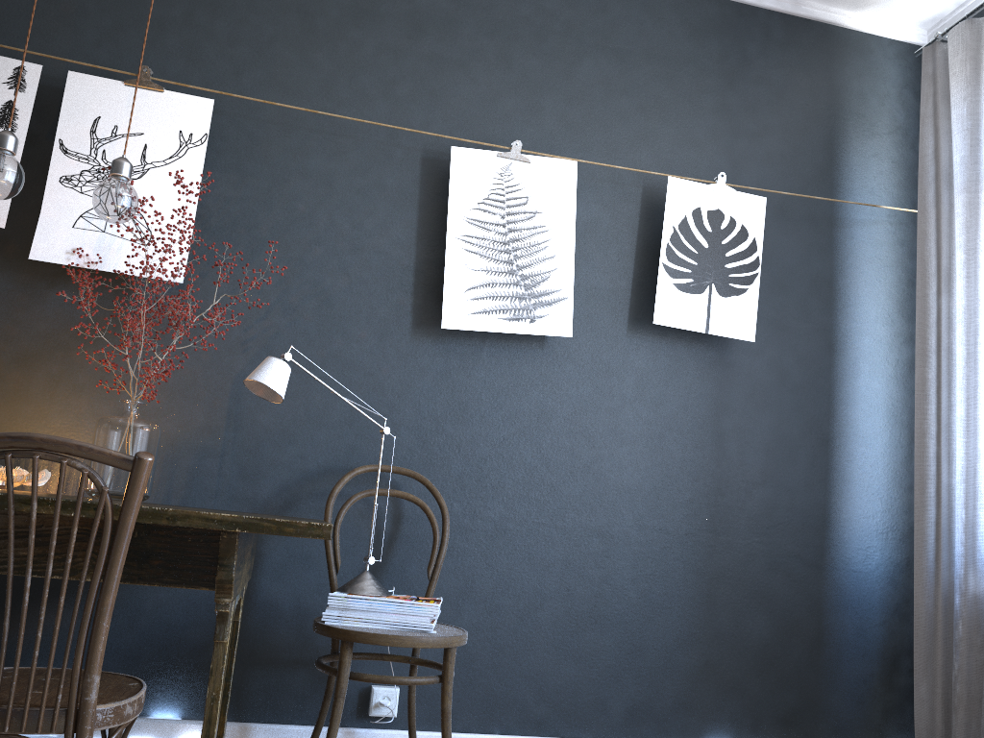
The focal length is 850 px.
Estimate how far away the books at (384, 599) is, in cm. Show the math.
Endpoints: (327, 598), (441, 601)
Real size ≈ 32.9 cm
Size in the image = √((441 − 327)² + (601 − 598)²) = 114 px
Distance from the camera = focal length × real size ÷ size in the image = 850 × 32.9 ÷ 114 = 245.3 cm
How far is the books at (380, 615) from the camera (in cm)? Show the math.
Endpoints: (322, 615), (437, 615)
Real size ≈ 33.0 cm
Size in the image = 437 − 322 = 115 px
Distance from the camera = focal length × real size ÷ size in the image = 850 × 33.0 ÷ 115 = 243.9 cm
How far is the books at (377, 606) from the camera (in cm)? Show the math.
Endpoints: (328, 603), (440, 608)
Real size ≈ 32.3 cm
Size in the image = √((440 − 328)² + (608 − 603)²) = 112 px
Distance from the camera = focal length × real size ÷ size in the image = 850 × 32.3 ÷ 112 = 245.1 cm
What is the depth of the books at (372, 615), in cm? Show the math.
Endpoints: (322, 615), (436, 617)
Real size ≈ 32.8 cm
Size in the image = √((436 − 322)² + (617 − 615)²) = 114 px
Distance from the camera = focal length × real size ÷ size in the image = 850 × 32.8 ÷ 114 = 244.6 cm
